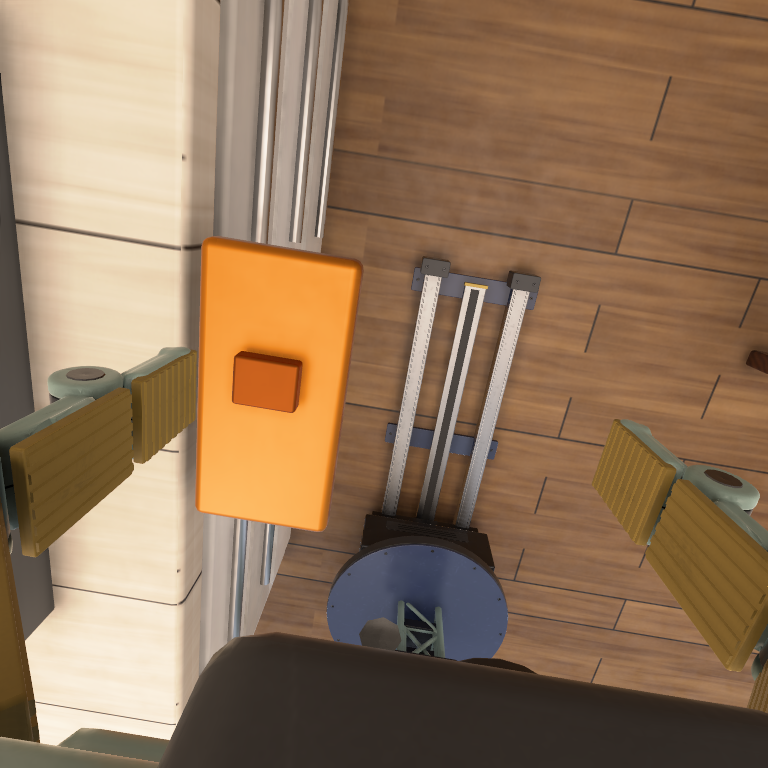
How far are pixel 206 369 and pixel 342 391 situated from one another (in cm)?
10.8

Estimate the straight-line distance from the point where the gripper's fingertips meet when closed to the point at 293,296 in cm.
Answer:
18.1

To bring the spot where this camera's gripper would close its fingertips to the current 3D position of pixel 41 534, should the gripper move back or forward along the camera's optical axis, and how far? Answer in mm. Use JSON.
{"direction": "back", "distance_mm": 81}

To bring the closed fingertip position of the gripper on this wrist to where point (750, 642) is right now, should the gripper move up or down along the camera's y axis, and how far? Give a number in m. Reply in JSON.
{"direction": "down", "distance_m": 0.051}

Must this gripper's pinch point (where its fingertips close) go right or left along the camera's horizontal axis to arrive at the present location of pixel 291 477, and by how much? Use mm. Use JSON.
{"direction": "left", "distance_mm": 85}

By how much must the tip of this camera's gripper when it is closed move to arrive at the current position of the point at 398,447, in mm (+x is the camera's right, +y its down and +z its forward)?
(35, 168, 1155)

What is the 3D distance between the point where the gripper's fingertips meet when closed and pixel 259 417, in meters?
0.210

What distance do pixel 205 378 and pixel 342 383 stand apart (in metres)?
0.109

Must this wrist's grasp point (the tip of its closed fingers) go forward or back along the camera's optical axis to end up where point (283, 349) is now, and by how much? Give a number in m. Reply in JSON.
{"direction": "forward", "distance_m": 0.159}

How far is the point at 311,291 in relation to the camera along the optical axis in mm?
348

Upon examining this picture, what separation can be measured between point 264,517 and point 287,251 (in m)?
0.228

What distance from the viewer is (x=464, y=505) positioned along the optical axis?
141.1cm

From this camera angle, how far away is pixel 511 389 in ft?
4.347

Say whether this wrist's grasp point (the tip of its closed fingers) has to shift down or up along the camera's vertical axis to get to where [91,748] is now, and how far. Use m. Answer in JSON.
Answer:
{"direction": "down", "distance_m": 0.018}

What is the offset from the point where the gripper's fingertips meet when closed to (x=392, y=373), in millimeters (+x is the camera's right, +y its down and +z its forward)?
(17, -44, 1124)

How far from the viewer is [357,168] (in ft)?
3.805

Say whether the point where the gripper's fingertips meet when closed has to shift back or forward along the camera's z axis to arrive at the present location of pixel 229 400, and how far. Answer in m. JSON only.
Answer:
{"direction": "forward", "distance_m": 0.176}

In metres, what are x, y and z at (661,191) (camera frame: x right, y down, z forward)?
(0.668, -0.463, 1.139)

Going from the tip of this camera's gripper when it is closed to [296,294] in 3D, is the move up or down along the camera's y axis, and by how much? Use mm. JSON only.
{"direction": "up", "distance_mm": 81}

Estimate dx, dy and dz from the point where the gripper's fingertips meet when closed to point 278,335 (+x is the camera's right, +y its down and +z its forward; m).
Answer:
(-0.087, -0.052, 0.156)
